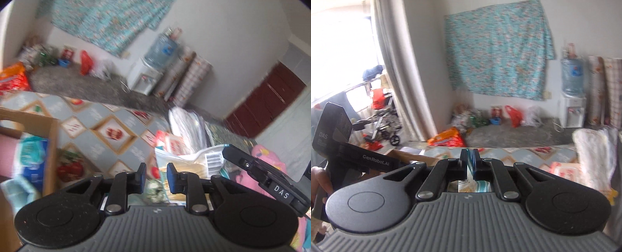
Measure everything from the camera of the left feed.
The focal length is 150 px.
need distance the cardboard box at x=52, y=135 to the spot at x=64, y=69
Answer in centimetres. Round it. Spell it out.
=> One hundred forty-four centimetres.
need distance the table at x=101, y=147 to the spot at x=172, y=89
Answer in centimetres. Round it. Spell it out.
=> One hundred sixty centimetres.
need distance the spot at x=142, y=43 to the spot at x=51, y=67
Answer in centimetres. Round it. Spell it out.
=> One hundred five centimetres.
